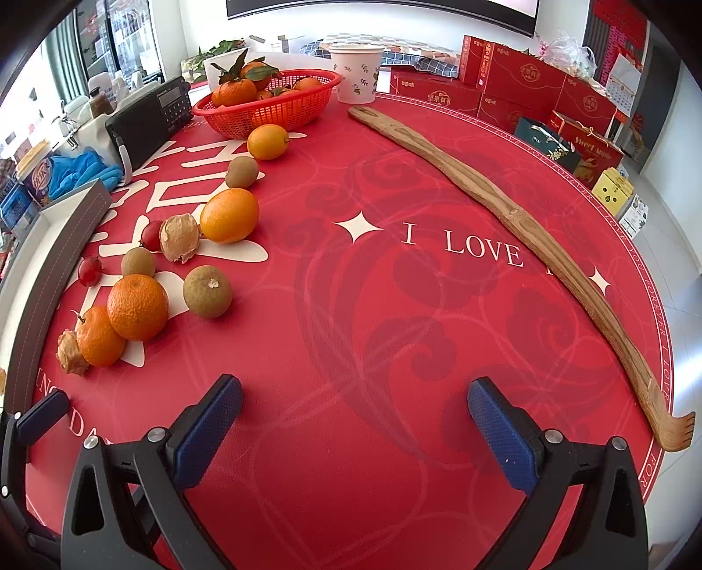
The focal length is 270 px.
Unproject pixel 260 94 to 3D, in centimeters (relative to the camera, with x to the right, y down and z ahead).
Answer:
(-10.3, -22.9, 22.5)

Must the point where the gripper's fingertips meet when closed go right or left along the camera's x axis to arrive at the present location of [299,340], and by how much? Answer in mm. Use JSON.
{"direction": "left", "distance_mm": 26}

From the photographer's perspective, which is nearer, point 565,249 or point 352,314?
point 352,314

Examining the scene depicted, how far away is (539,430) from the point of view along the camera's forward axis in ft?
0.21

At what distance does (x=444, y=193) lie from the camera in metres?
0.18

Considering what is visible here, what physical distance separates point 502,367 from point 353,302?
0.08 m

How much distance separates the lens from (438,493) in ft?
0.29

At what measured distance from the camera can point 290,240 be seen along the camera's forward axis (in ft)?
0.52

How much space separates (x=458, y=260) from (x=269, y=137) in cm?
17.3

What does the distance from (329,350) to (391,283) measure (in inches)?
1.89

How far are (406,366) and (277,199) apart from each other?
141 millimetres

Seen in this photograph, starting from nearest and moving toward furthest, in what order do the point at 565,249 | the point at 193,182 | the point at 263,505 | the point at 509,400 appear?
the point at 263,505 < the point at 509,400 < the point at 565,249 < the point at 193,182

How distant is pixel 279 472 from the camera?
0.307ft

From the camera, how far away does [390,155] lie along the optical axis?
211 millimetres

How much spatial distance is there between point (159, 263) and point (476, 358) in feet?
0.66

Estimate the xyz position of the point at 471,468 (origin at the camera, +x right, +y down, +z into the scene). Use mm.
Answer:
(51, 73, 93)

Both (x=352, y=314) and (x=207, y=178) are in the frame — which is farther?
(x=207, y=178)

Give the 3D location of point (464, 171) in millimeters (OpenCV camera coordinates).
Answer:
(90, -104, 189)

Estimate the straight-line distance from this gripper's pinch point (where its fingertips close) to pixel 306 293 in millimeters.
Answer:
48

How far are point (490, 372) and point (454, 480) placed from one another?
5.4 cm

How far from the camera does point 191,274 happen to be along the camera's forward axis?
11.6 centimetres

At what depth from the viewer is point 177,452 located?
0.06 meters

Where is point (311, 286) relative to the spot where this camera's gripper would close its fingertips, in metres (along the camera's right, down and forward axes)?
(-0.023, -0.043, 0.011)

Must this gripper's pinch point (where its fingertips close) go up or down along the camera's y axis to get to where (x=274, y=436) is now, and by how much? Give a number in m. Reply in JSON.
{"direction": "down", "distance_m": 0.022}

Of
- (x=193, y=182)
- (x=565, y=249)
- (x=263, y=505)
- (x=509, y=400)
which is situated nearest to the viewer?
(x=263, y=505)

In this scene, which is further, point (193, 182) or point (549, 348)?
point (193, 182)

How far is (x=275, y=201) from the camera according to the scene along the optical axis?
0.18 metres
